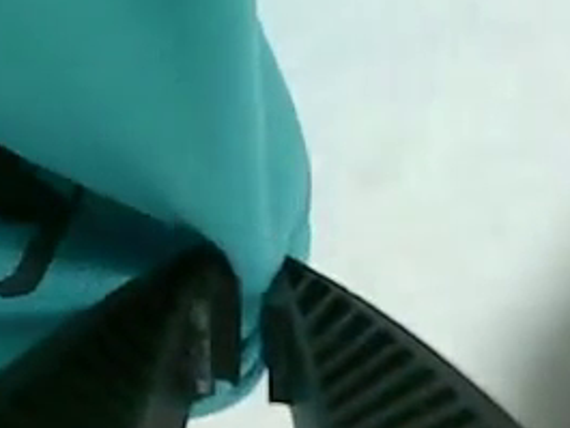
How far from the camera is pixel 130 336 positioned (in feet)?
0.375

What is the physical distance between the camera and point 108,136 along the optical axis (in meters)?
0.140

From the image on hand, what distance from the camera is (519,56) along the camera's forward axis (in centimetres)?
17.7

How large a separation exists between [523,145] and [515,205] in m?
0.013

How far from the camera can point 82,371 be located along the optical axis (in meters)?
0.107

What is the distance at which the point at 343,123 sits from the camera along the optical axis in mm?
184

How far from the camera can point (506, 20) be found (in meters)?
0.175

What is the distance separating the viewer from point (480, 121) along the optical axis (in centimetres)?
18.3

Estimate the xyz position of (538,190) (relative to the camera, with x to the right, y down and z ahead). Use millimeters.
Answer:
(49, -5, 189)

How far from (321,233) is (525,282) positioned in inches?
1.68

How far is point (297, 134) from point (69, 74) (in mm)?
55

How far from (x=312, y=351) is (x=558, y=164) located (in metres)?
0.093

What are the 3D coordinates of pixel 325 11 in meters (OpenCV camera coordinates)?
(0.007, -0.037, 0.174)

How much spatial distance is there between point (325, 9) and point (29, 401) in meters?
0.098

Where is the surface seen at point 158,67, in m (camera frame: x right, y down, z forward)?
(-0.018, -0.021, 0.135)

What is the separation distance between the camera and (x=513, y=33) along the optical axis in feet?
0.576

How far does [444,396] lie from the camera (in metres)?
0.102
